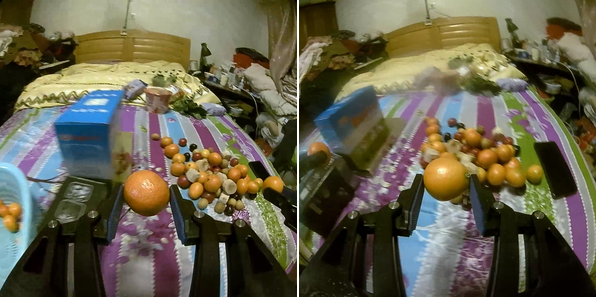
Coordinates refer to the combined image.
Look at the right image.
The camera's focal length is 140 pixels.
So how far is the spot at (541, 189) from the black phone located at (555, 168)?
Around 6.6 cm.
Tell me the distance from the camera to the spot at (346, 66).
Around 105.9 cm.
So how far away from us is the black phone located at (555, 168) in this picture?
Around 25.2 cm.
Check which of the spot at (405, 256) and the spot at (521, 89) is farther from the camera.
The spot at (521, 89).
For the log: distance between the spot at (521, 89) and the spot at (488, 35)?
Around 116.3 cm.
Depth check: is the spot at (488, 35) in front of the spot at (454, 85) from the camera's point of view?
No.
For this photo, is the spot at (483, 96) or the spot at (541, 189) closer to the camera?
The spot at (541, 189).
